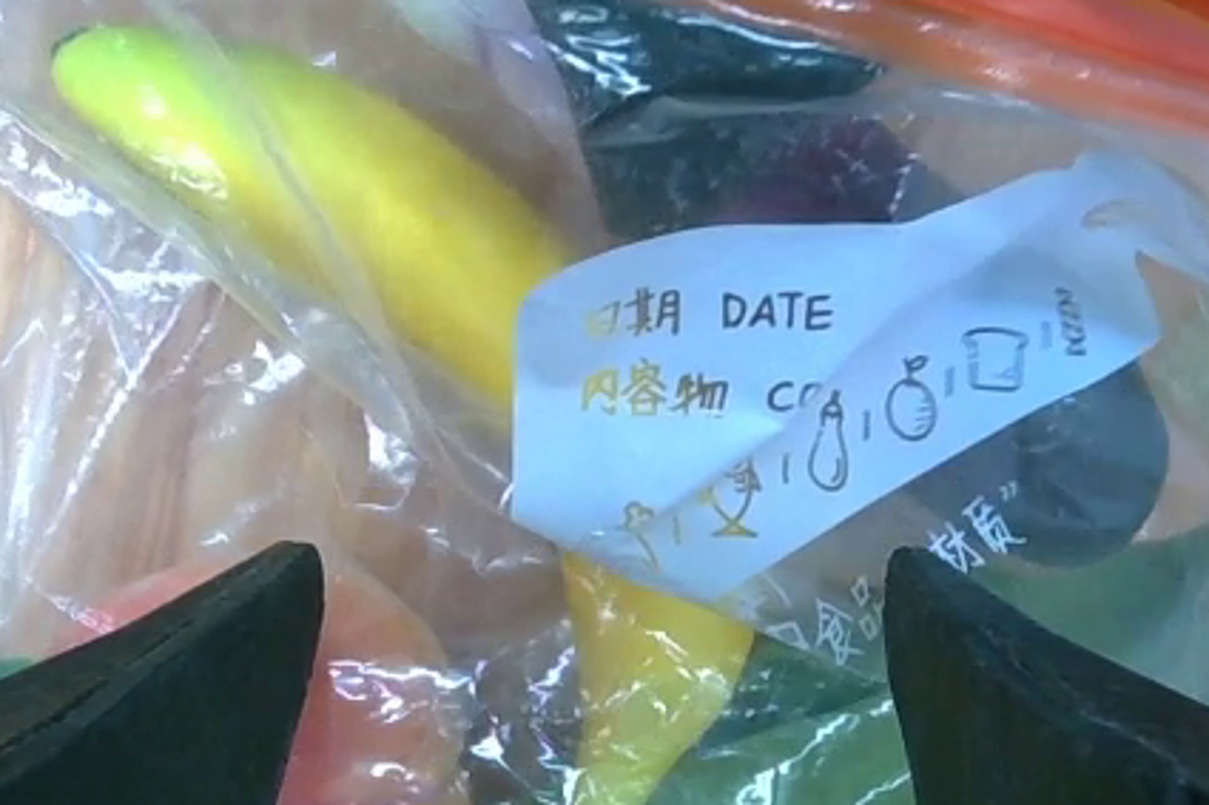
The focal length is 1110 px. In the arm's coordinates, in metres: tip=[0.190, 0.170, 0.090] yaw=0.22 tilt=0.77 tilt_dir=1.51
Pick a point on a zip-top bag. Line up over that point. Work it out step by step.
Zip-top bag: at (598, 467)
Spot straight below the gripper: (598, 576)
Error right in the picture ≈ -0.001 m
Error up in the picture ≈ 0.017 m
Picture right, in the arm's axes = (cos(yaw), sin(yaw)) = (cos(0.22), sin(0.22)) = (0.976, 0.218)
Picture up, in the arm's axes = (-sin(yaw), cos(yaw)) = (-0.218, 0.976)
Move = error right × picture right + error up × picture up = -0.001 × (0.976, 0.218) + 0.017 × (-0.218, 0.976) = (-0.005, 0.016) m
Goal = tip + move = (0.190, 0.170) + (-0.005, 0.016) = (0.185, 0.186) m
Length of the move = √((-0.005)² + 0.016²) = 0.017 m
Lined up already (within 0.02 m)? 0.017 < 0.02, so yes
